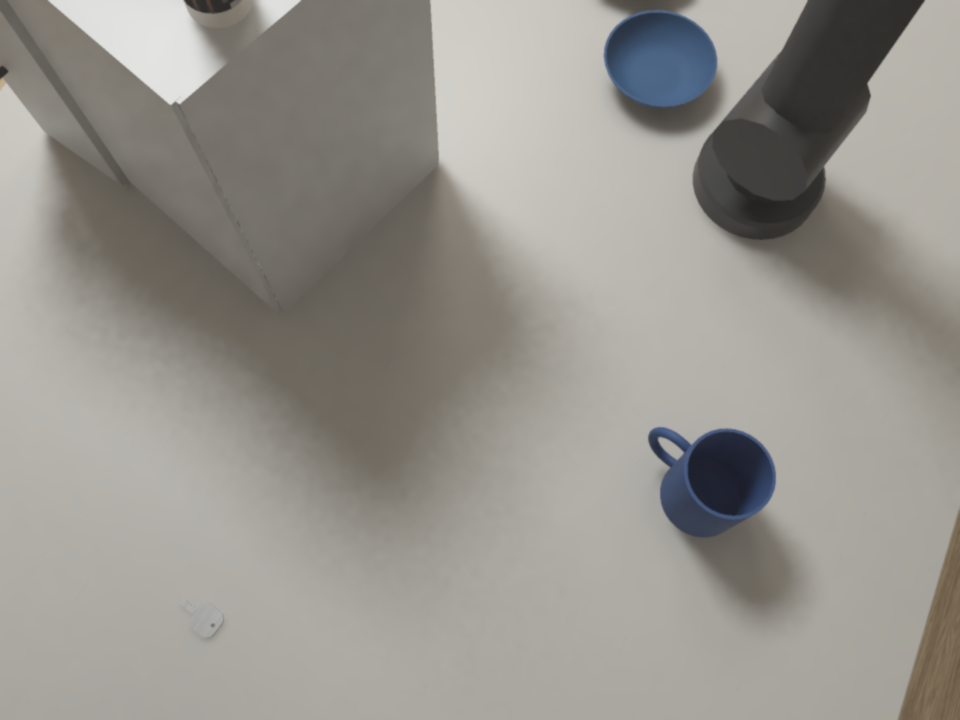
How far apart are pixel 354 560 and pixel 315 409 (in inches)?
6.23

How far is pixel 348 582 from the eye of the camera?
909mm

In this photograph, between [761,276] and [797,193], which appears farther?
[761,276]

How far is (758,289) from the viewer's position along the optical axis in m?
1.01

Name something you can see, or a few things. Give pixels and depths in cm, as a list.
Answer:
- mug [715, 479]: 94.1 cm

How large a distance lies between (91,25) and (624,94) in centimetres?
59.1

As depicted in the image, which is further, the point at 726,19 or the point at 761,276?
the point at 726,19

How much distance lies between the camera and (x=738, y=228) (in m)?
1.01

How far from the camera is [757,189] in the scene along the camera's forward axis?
37.60 inches

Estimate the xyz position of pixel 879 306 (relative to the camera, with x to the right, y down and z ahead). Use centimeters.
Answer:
(42.6, -5.7, 100.8)

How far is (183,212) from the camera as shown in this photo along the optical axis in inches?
36.96

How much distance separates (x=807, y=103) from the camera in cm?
84.0

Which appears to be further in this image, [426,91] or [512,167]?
[512,167]

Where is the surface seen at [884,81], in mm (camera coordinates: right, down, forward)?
(470, -323, 1099)

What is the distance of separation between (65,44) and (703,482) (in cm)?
68.7

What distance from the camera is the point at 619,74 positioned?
108.6 cm

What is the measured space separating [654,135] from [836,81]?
11.37 inches

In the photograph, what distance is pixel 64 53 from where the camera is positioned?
2.500 feet
